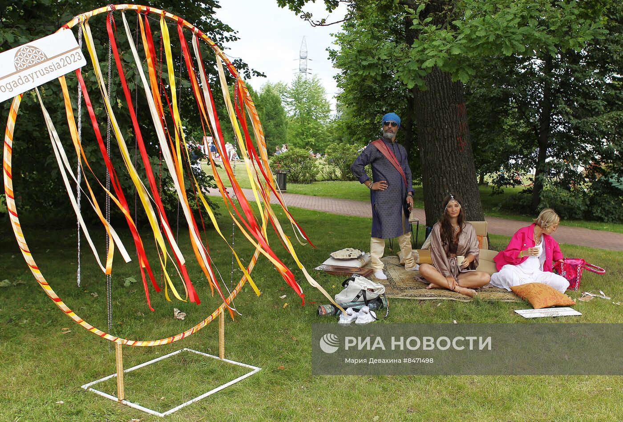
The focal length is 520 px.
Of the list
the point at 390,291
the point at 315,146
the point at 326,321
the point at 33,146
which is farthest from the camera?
the point at 315,146

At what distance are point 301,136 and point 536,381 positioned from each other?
143 feet

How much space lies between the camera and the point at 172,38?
21.3 feet

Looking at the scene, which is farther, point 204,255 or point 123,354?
point 123,354

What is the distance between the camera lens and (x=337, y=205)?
1588 centimetres

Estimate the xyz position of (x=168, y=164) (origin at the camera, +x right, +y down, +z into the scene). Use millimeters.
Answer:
(-897, -292, 3244)

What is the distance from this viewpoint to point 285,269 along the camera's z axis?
11.6ft

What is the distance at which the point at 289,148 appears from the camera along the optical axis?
83.8 feet

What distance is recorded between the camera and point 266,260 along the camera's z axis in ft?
24.5

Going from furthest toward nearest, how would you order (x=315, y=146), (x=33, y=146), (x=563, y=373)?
(x=315, y=146) > (x=33, y=146) > (x=563, y=373)

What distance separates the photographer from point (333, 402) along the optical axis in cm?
340

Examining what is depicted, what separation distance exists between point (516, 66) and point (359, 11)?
715 centimetres

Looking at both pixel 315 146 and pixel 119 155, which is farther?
pixel 315 146

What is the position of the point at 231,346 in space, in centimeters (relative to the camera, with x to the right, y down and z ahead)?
(-67, 114, 433)

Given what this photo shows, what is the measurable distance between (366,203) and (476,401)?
532 inches

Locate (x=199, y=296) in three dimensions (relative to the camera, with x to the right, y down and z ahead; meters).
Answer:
(-1.24, 0.94, 5.69)

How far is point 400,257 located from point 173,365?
3854 mm

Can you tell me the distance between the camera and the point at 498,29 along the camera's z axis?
5.25 meters

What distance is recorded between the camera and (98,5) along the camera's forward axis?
22.4 ft

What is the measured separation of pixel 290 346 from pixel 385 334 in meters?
0.84

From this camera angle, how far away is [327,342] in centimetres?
428

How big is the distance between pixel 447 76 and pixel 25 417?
20.8 feet
